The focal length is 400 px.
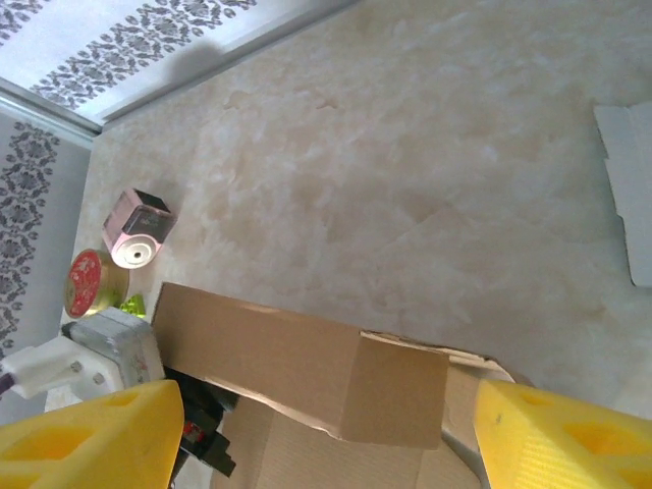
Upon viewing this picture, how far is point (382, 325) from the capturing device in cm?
33.7

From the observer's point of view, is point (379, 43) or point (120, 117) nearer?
point (379, 43)

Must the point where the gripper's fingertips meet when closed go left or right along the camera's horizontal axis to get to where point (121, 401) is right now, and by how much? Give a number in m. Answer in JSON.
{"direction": "left", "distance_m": 0.041}

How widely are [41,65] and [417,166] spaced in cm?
60.9

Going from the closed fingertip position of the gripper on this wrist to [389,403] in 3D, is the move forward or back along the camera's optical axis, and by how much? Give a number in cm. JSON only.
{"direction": "forward", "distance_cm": 9.1}

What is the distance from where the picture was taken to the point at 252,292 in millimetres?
425

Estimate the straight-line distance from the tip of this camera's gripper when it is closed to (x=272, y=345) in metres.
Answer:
0.117

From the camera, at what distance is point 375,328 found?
34.0 cm

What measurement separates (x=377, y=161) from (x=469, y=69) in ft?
0.362

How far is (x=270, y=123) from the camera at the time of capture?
47.0 centimetres

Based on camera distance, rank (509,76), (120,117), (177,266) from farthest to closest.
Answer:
(120,117), (177,266), (509,76)

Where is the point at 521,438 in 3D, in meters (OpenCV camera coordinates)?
(0.036, 0.035, 0.073)

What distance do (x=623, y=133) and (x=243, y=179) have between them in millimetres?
362

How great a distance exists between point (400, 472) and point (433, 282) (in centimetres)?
14.6

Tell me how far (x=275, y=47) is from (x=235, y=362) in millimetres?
420

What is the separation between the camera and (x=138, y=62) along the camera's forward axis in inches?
23.12

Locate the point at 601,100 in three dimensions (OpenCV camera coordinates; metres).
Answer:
(0.197, -0.106, 0.284)

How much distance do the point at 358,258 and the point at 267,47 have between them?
0.327 meters

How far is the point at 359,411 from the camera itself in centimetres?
17.9

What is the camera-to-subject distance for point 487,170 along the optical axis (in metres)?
0.318

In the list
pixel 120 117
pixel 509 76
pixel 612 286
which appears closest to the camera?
pixel 612 286

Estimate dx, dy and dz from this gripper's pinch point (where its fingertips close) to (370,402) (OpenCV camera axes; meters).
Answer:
(0.019, 0.035, 0.088)

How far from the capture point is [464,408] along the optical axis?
28.0 centimetres

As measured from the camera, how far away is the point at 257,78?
19.74 inches

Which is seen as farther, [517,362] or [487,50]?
[487,50]

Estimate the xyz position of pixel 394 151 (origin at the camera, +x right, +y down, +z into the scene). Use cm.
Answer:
(6.3, -9.0, 36.8)

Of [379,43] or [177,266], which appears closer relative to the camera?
[379,43]
